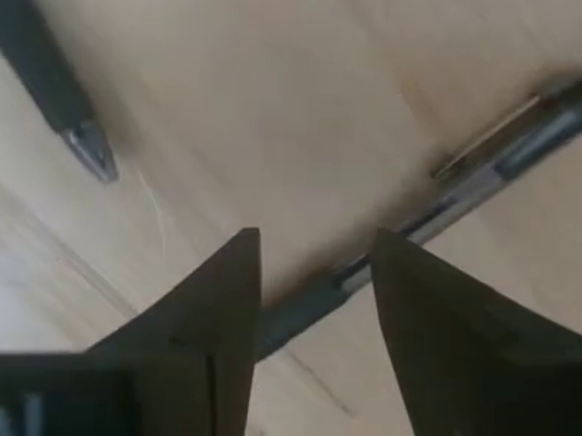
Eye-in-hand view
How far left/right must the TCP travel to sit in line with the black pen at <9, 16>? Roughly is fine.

3 inches to the left, roughly.

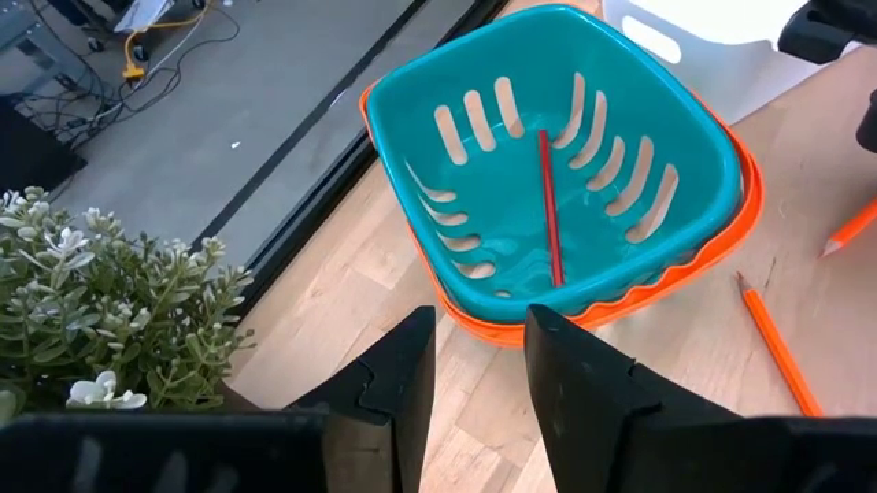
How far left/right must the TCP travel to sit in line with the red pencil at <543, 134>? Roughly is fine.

3 inches to the right, roughly.

